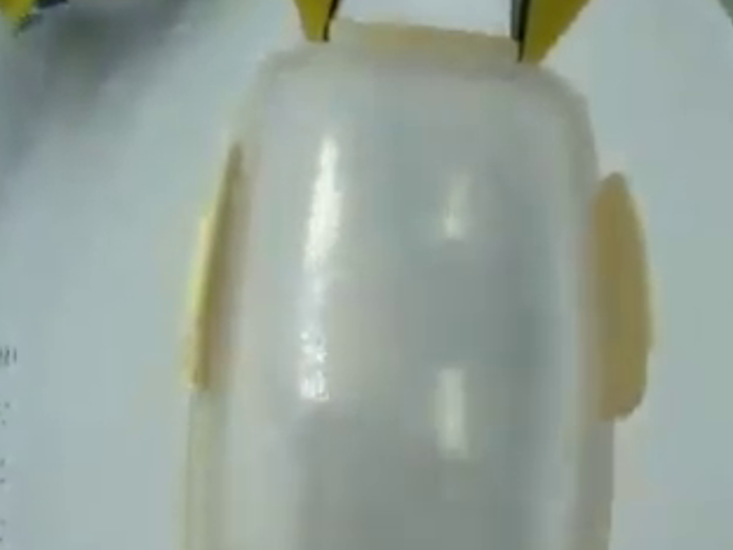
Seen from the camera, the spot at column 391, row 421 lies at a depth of 161 mm.
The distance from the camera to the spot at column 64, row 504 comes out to 253 mm.
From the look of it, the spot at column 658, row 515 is 201 mm from the camera.
